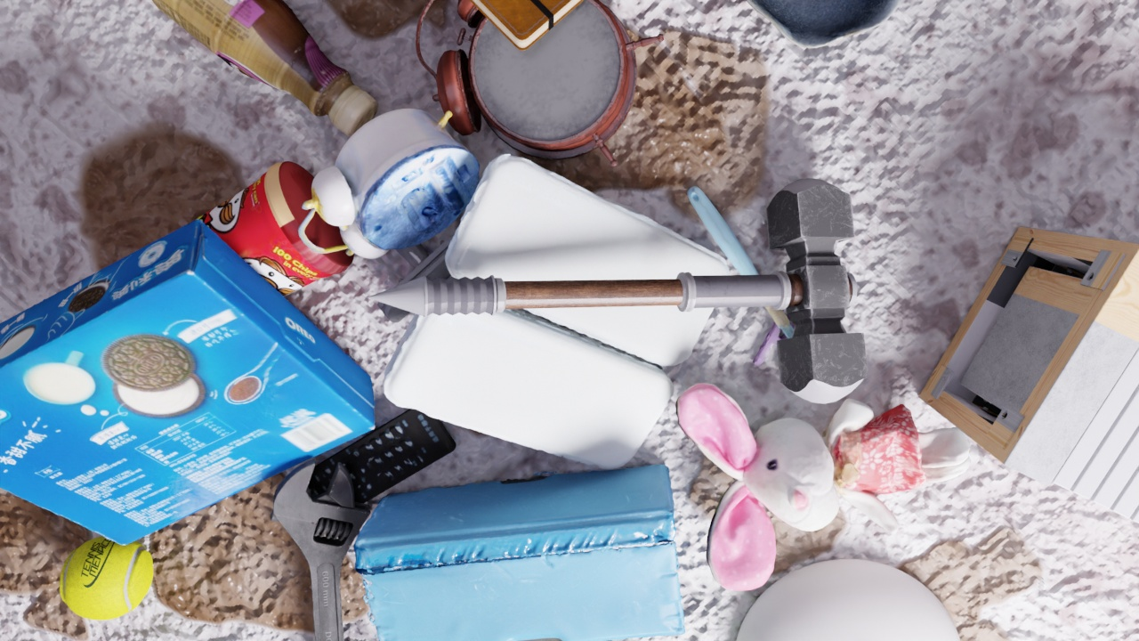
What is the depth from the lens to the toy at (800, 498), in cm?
58.9
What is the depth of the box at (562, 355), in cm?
56.6
